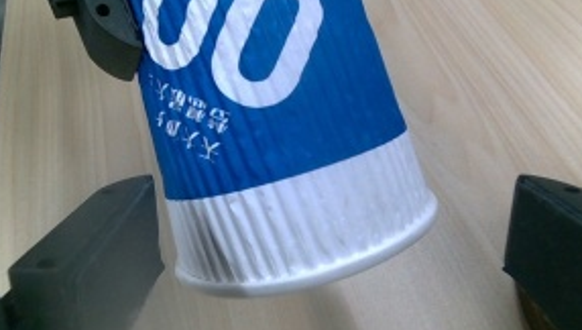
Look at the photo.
Tell me how far it is between the spot at <31, 221> and the spot at <45, 206>. (Unit: inches)
0.4in
What's the spatial distance between the spot at <361, 62> and the spot at <92, 39>? (Unit: inches)
2.5in
Tell me the distance between the camera and the spot at <45, 206>. (Unit: inches)
8.8in
Give the depth of the spot at <521, 113> relative to the camera. (Unit: inches)
9.7in
Work out which of the spot at <92, 39> and the spot at <31, 221> is closer to the camera.
the spot at <92, 39>
The spot at <41, 94> is further than the spot at <491, 290> by how much? (Unit: inches)
3.1in
Could you check if the spot at <361, 62> is closer to the camera than 5in? Reply YES or NO.
YES
Could you work out the distance between the spot at <41, 94> and the spot at <491, 290>? (Unit: inches)
10.6in
